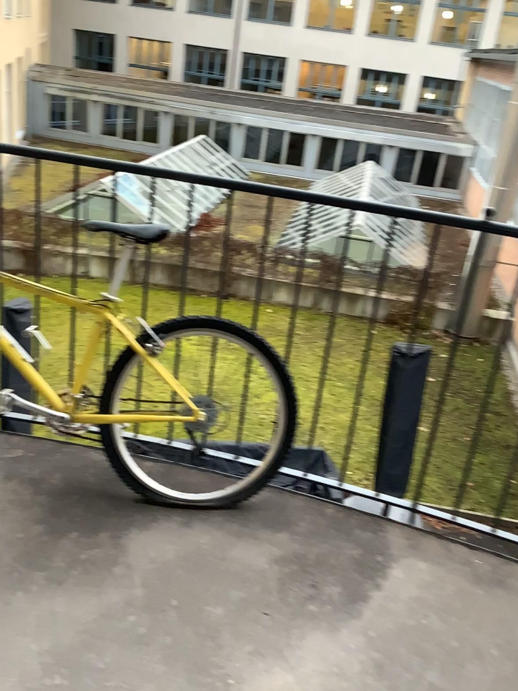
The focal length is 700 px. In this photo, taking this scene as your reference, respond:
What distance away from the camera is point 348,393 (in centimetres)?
231

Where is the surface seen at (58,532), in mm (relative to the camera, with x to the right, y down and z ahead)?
(-593, 552, 2069)

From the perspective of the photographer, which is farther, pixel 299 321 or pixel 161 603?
pixel 299 321

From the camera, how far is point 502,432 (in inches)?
85.9

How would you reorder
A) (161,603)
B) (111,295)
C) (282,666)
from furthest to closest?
(111,295) > (161,603) > (282,666)

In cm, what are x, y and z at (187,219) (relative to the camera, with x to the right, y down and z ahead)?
(-23, -40, 219)

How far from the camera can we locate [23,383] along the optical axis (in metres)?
2.43

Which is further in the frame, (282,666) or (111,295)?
(111,295)

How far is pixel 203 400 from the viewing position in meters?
2.27

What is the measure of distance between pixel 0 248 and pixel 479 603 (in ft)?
6.05

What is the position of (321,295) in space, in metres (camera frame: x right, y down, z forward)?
(0.20, -0.16, 2.20)

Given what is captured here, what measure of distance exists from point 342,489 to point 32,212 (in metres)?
1.38

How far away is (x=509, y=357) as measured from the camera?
6.99ft

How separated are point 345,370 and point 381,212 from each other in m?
0.53

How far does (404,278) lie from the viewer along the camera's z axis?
2.12 m

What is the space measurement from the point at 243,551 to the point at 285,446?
388 millimetres

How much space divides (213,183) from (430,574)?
4.46ft

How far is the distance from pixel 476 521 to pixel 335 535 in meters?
0.47

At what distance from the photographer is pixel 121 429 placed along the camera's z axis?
2250 mm

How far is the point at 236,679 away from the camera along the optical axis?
1.69m

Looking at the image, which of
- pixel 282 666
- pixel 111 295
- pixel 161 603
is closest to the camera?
pixel 282 666

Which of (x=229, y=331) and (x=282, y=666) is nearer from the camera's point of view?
(x=282, y=666)

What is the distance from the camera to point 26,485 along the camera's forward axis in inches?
88.7
